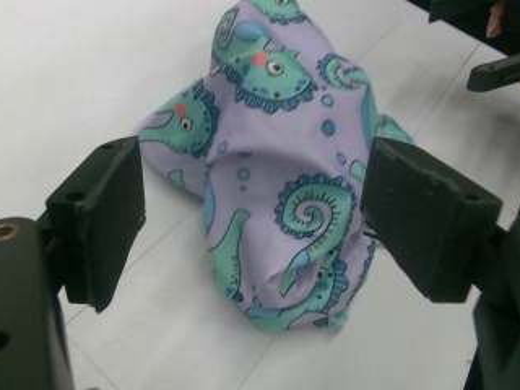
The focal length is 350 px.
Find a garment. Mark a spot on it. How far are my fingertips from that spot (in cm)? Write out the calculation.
Where the fingertips would meet: pixel (246, 179), depth ≈ 10.8 cm
Garment: pixel (257, 138), depth ≈ 17.2 cm
Ahead = object depth - fingertip depth = 17.2 - 10.8 = 6.4 cm
Right of the fingertips ≈ 0.8 cm
Down from the fingertips ≈ -2.3 cm
Straight-line distance = √(ahead² + right² + down²) = √(6.4² + 0.8² + (-2.3)²) = 6.8 cm
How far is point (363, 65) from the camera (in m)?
0.376
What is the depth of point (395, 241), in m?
0.098
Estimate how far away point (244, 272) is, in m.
0.185
